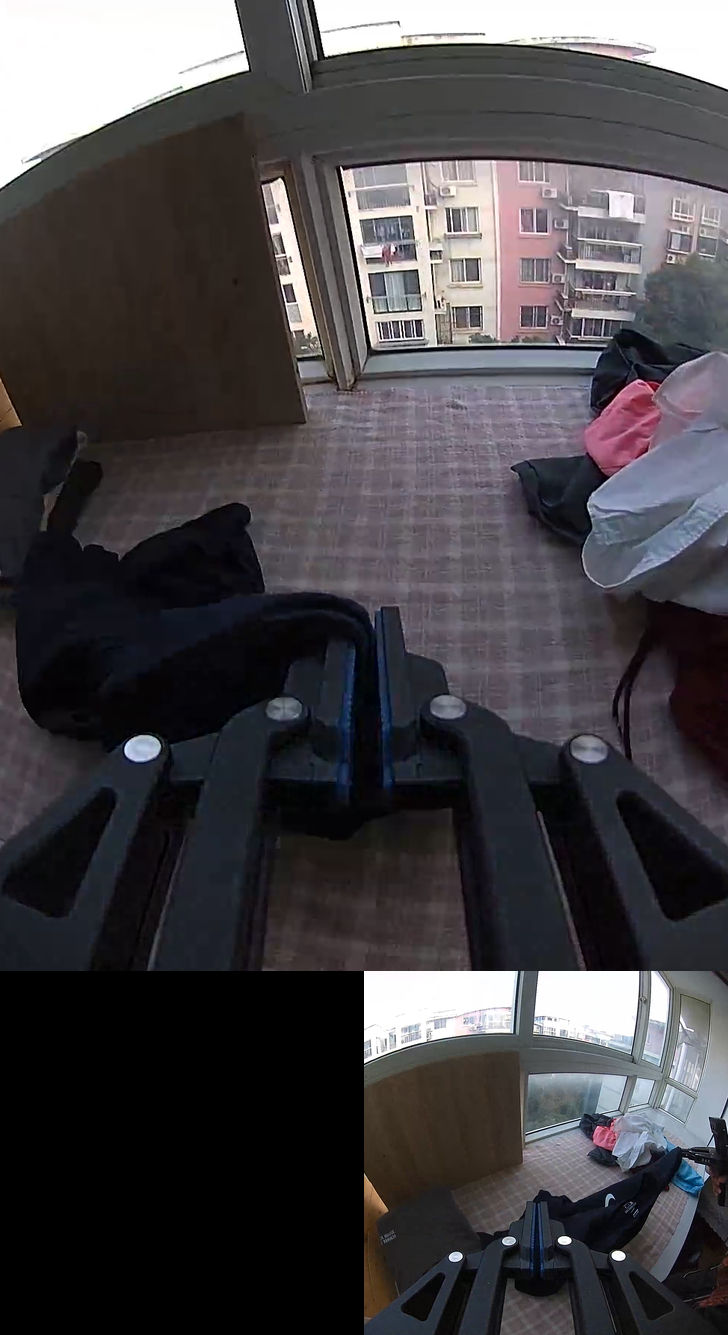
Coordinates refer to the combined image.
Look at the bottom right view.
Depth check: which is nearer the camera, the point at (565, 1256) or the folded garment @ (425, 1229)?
The point at (565, 1256).

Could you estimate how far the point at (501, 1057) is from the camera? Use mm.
393 mm.

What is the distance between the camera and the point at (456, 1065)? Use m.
0.338 m.

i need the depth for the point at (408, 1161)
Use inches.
14.3 in.

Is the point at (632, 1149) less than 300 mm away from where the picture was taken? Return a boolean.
False

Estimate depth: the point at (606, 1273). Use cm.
6.1 cm.

